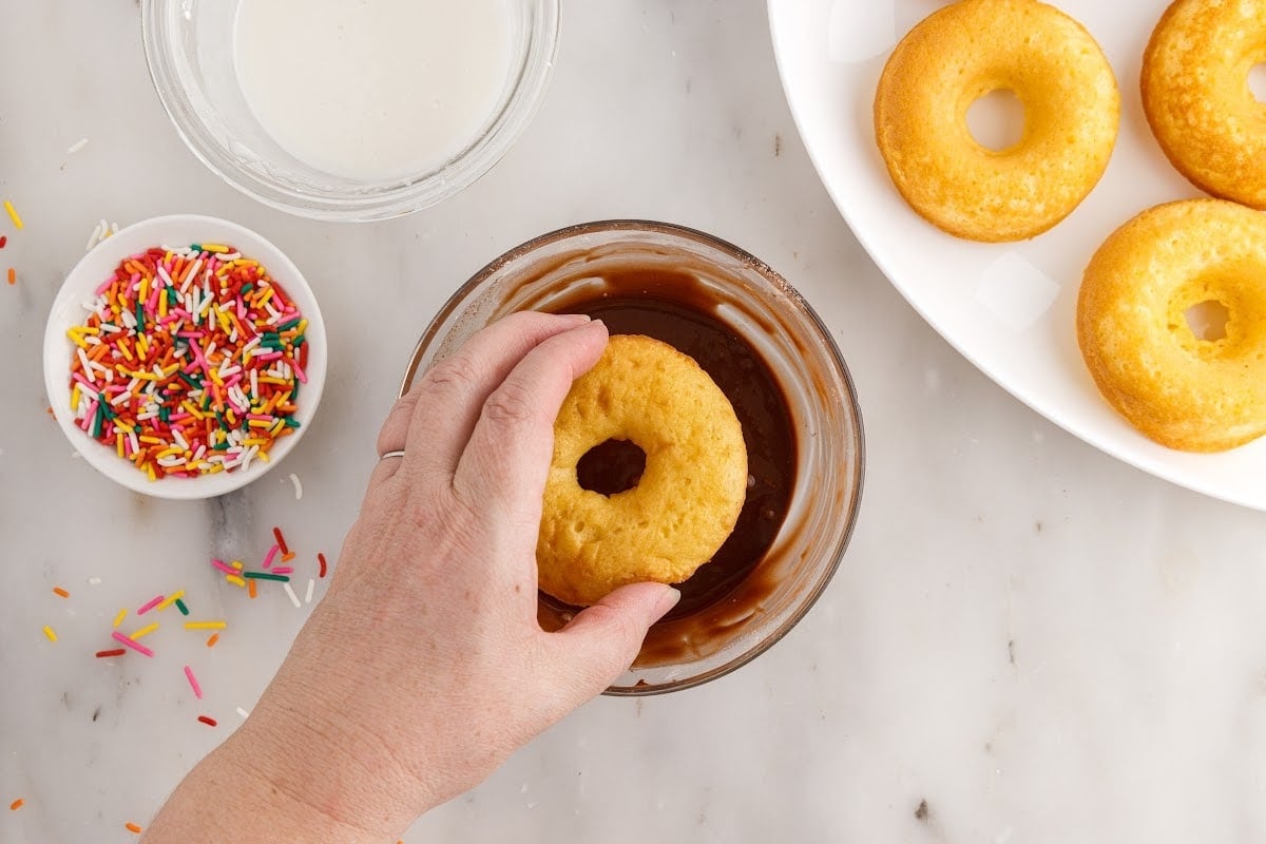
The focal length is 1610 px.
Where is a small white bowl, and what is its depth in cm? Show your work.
Location: (77, 315)
Opposite edges: (135, 490), (209, 216)
Span in pixels = sqrt((209 - 135)^2 + (490 - 216)^2) = 284 px
True span ≈ 9.1 cm
Distance from the camera = focal length * true span / span in pixels = 1610 * 9.1 / 284 = 51.6 cm
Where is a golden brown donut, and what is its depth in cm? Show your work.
Location: (666, 484)
Opposite edges: (595, 601), (684, 356)
Span in pixels = sqrt((684 - 595)^2 + (601 - 356)^2) = 261 px
True span ≈ 7.4 cm
Distance from the camera = focal length * true span / span in pixels = 1610 * 7.4 / 261 = 45.6 cm
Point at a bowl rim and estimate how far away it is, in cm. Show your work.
Location: (797, 303)
Opposite edges: (561, 230), (823, 591)
Span in pixels = sqrt((823 - 561)^2 + (591 - 230)^2) = 446 px
True span ≈ 12.9 cm
Distance from the camera = focal length * true span / span in pixels = 1610 * 12.9 / 446 = 46.6 cm
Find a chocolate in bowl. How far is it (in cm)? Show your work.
Location: (762, 395)
Opposite edges: (607, 224), (804, 611)
Span in pixels = sqrt((804 - 607)^2 + (611 - 224)^2) = 434 px
True span ≈ 13.0 cm
Distance from the camera = focal length * true span / span in pixels = 1610 * 13.0 / 434 = 48.2 cm
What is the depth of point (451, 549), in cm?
40.7
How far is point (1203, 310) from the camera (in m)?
0.52
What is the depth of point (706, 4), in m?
0.54
